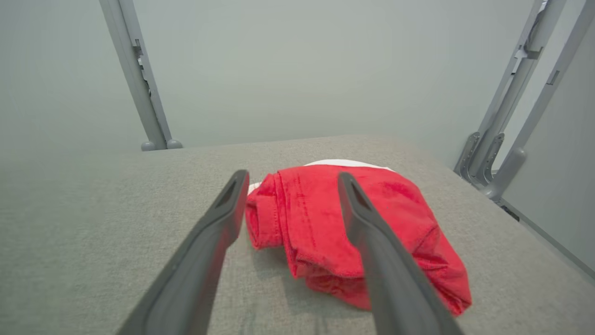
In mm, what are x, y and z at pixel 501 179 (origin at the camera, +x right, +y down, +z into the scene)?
(636, 43, 678)

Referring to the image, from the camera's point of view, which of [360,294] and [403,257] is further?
[360,294]

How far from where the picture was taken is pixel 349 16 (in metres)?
0.54

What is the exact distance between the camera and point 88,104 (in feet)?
1.82

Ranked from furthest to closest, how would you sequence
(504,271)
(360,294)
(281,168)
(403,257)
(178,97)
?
(178,97) → (281,168) → (504,271) → (360,294) → (403,257)

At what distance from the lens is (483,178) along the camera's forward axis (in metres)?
0.79

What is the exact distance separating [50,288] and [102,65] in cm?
55.0

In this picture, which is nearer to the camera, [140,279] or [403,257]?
[403,257]

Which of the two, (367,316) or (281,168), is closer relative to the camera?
(367,316)

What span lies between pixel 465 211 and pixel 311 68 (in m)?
0.48

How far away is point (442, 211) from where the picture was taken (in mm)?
252

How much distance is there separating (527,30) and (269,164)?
0.79 metres

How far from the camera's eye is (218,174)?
0.978 ft

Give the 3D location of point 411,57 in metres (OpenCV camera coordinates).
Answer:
(0.312, -0.293, 0.605)

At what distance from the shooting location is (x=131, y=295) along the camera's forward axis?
16.5cm

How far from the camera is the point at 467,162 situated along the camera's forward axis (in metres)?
0.81

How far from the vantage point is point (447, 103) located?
2.285 ft

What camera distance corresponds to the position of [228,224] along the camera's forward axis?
8.2 cm

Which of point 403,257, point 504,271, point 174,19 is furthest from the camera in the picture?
point 174,19

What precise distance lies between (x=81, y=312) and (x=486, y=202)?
1.358 feet

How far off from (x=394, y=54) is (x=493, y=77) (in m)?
0.35

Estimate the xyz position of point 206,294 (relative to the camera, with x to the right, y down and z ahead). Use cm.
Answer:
(-2.6, 3.7, 6.5)

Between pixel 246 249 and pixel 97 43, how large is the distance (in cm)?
60.7
